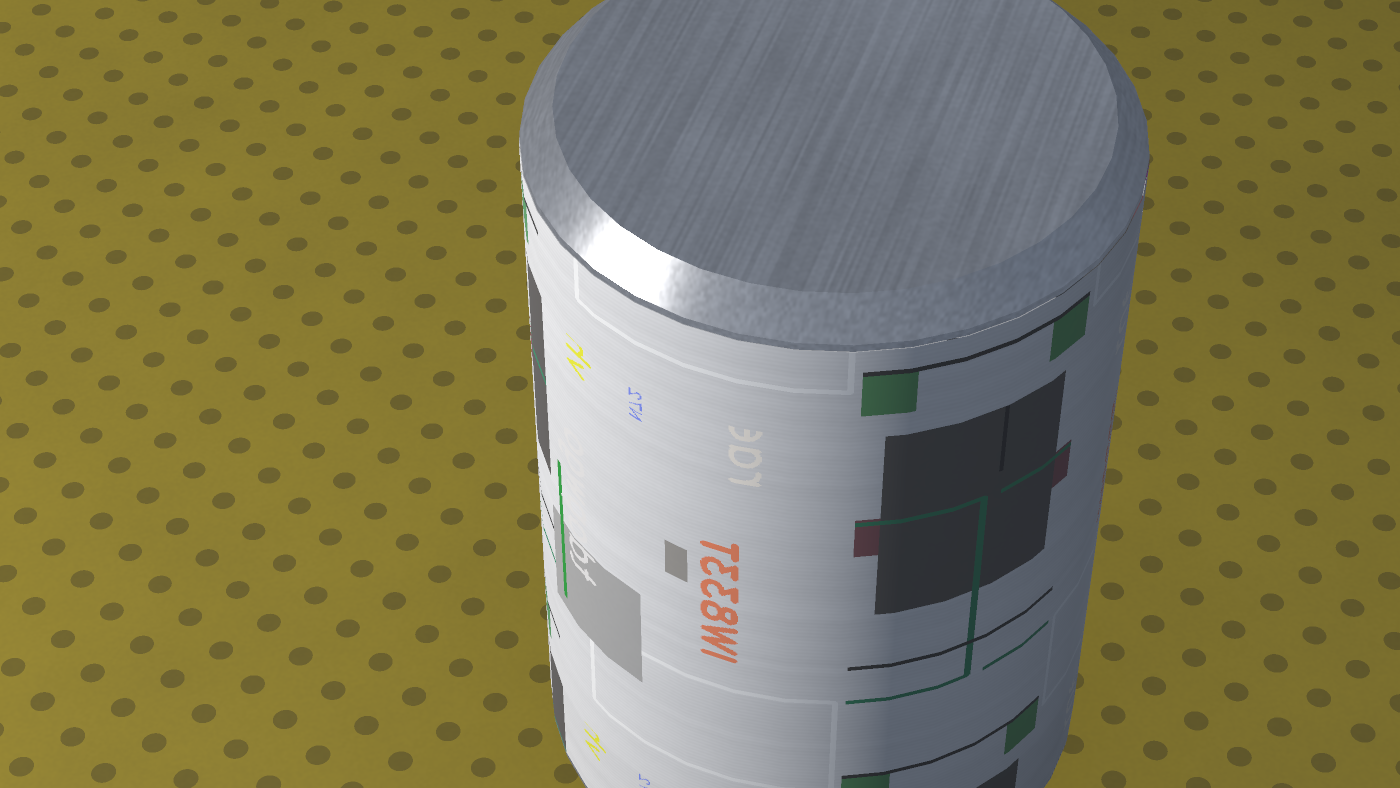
Q: Give the depth of pixel <203, 457> relative to the camera. (in m) Just the number.
A: 0.452
Q: distance camera pixel <533, 543>
(in m) Just the number.
A: 0.439
Q: Find the distance between pixel <211, 333> and the camera. (in m) Just the number.
A: 0.472
Q: Pixel <679, 366> or pixel <98, 678>, farther from camera?
A: pixel <98, 678>
Q: What depth does the camera see pixel <743, 303> at (m)? Just the number.
A: 0.318
Q: depth from camera for pixel <979, 80>
(in m) Just the number.
A: 0.343
Q: How far is pixel <979, 80> away from pixel <211, 333> (m)? Just the number.
A: 0.173
